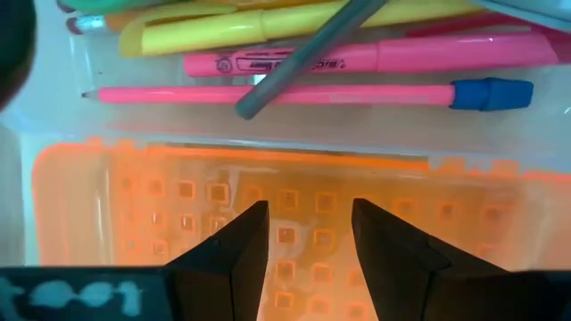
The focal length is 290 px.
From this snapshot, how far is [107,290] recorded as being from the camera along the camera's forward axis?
3.5 centimetres

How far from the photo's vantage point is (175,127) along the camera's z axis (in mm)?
136

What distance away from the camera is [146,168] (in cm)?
14.5

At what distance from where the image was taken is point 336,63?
0.325 ft

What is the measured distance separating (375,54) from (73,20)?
0.397ft

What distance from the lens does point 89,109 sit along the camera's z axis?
0.469 feet

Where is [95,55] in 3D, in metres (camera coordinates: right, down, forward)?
(-0.090, -0.050, 0.133)

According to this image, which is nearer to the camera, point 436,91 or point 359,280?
point 436,91

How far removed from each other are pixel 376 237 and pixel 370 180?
0.045 metres

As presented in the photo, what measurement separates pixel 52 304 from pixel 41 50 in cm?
14.9

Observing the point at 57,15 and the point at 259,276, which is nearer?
the point at 259,276

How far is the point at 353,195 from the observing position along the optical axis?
5.04 inches

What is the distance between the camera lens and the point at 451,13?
0.092m

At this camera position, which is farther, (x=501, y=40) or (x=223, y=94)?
(x=223, y=94)

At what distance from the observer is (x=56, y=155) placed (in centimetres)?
15.6

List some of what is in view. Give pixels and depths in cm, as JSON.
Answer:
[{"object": "yellow marker", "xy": [268, 31], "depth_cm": 10.0}]

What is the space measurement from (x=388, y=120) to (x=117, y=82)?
124mm

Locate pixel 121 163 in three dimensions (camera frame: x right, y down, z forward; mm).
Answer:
(-85, 0, 148)
